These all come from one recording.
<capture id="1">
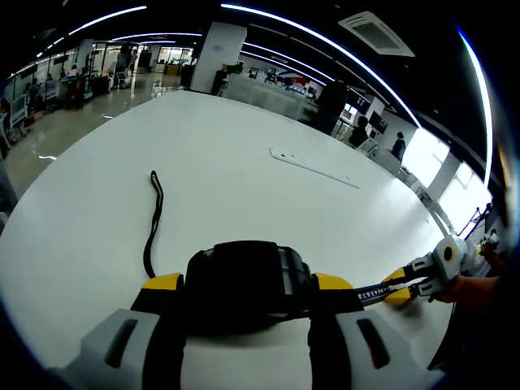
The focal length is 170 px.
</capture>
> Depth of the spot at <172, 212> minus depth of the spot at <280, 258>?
9.7 cm.
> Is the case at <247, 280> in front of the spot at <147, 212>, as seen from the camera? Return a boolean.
True
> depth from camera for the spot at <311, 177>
It's 38.1 cm away.
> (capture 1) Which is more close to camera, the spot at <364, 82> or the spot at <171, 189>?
Pretty sure it's the spot at <171, 189>.
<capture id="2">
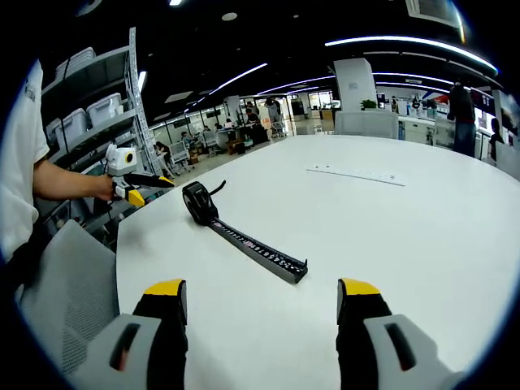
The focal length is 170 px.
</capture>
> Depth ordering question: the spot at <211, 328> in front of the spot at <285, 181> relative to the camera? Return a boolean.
True
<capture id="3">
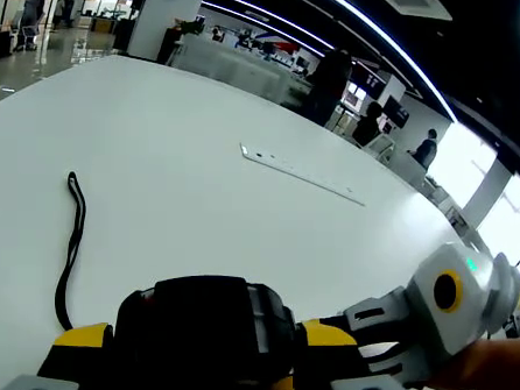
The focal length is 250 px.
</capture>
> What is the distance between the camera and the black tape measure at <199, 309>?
7.5 cm or so.
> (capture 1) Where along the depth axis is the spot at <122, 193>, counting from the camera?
Roughly 17.4 cm from the viewpoint.
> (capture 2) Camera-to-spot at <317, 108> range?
It's roughly 512.5 cm from the lens.
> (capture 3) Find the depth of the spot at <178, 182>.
That's 26.3 cm.
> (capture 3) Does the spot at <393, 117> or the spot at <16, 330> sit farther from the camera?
I think the spot at <393, 117>.
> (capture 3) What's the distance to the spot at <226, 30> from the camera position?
It's about 474.2 cm away.
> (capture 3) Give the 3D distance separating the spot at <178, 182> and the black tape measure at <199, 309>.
Around 20.8 cm, point to point.
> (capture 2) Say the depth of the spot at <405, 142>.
Estimated at 62.8 cm.
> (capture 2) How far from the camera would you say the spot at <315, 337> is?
The camera is 12.3 cm from the spot at <315, 337>.
